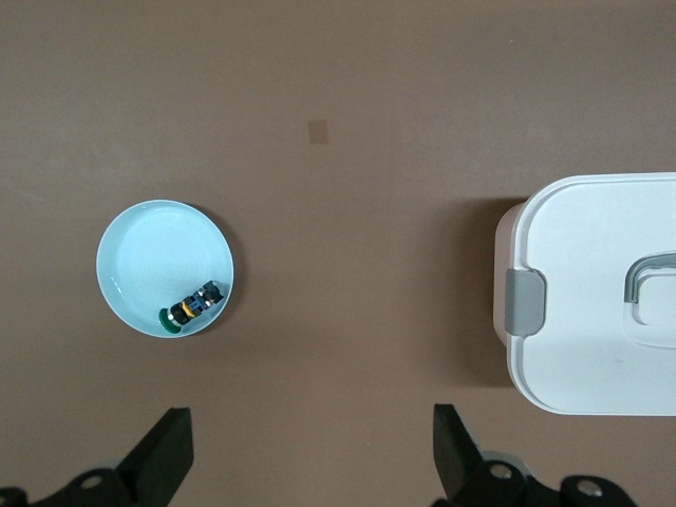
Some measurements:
pixel <624, 325>/pixel <340, 192> farther from lens ... pixel <340, 192>
pixel <512, 225>/pixel <417, 141> farther from lens ... pixel <417, 141>
camera-to-pixel <227, 55> distance ... 521 mm
3D distance between pixel <417, 141> and pixel <227, 55> ... 267 mm
